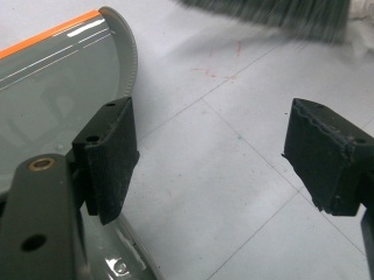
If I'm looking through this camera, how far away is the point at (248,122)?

17.9 centimetres

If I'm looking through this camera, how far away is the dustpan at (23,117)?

18.9 centimetres

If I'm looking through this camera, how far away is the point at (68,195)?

6.4 centimetres

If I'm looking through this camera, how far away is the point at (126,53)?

20.5 centimetres

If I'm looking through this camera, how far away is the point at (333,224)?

14.5 centimetres

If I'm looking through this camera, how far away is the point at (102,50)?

21.7 centimetres

